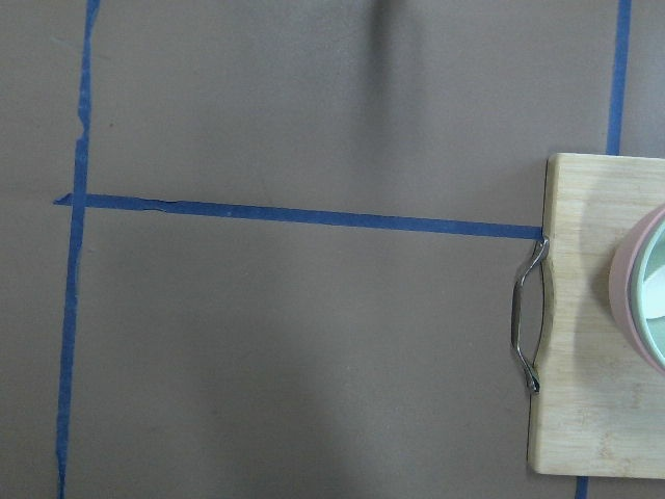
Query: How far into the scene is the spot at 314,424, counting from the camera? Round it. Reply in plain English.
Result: Roughly 0.37 m from the viewpoint.
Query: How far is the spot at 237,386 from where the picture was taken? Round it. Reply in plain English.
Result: About 0.37 m from the camera.
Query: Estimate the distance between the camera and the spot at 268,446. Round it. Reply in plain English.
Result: I'd say 0.37 m.
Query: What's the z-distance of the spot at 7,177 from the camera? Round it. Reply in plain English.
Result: I'd say 0.36 m.
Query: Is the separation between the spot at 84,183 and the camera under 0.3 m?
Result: no
